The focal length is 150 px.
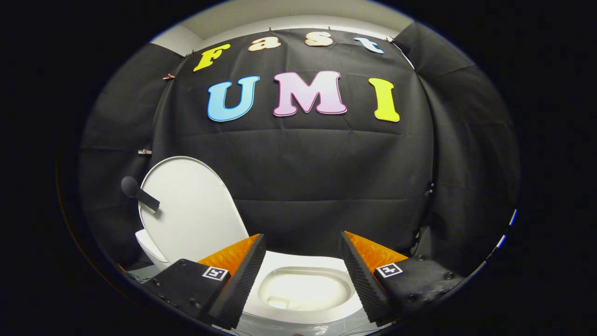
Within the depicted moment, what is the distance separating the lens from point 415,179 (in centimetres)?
71.7

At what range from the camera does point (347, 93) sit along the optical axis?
2.269 feet

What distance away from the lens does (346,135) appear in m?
0.720

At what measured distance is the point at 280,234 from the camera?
78.5 cm

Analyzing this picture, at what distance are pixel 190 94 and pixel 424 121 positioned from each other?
1.606 m

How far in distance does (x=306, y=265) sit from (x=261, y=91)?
98.8 centimetres

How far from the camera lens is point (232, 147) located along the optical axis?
73.4 centimetres

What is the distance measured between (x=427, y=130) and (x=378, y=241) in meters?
0.884

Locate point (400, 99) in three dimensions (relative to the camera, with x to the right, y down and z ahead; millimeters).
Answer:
(598, -501, 668)

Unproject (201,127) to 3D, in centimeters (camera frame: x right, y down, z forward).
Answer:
(-61.2, -30.0, 71.6)

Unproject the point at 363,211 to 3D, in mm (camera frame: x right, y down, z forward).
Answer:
(338, 259, 759)

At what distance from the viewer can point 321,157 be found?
738mm

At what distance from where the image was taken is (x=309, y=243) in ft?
2.592

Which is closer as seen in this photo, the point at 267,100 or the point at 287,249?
the point at 267,100

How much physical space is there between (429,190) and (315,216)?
0.782 m

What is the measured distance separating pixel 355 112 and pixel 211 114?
813mm

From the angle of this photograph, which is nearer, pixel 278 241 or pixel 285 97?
pixel 285 97

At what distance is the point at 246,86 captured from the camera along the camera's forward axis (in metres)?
0.700

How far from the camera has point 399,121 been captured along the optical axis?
68.8cm

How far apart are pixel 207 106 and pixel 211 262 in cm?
97.1
